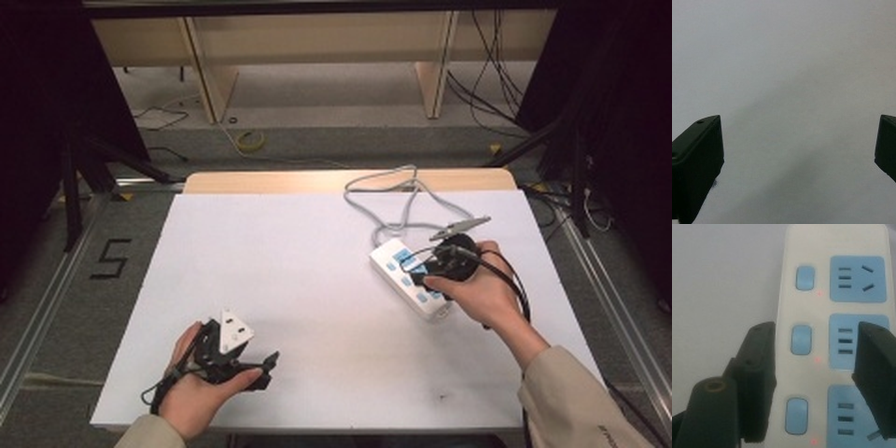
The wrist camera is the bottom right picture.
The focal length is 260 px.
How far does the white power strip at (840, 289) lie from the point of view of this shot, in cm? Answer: 15.9
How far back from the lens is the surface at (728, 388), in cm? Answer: 7.0
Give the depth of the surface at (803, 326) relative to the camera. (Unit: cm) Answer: 15.3
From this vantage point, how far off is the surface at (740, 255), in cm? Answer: 21.3
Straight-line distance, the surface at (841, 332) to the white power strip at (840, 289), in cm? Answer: 2.9
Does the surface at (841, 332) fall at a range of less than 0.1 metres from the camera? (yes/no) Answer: No.
